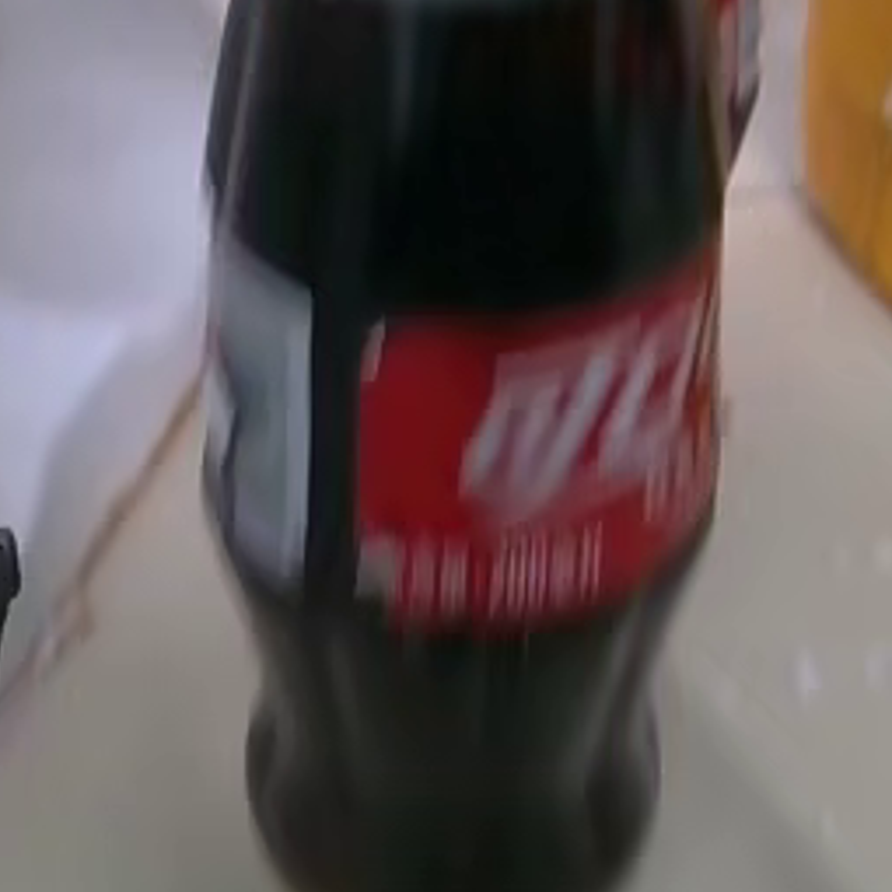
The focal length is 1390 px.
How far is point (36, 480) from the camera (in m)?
0.24
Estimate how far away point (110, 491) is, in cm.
26.1
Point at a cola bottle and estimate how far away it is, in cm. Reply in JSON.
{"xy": [466, 229], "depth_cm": 11.8}
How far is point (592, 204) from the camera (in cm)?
11.8
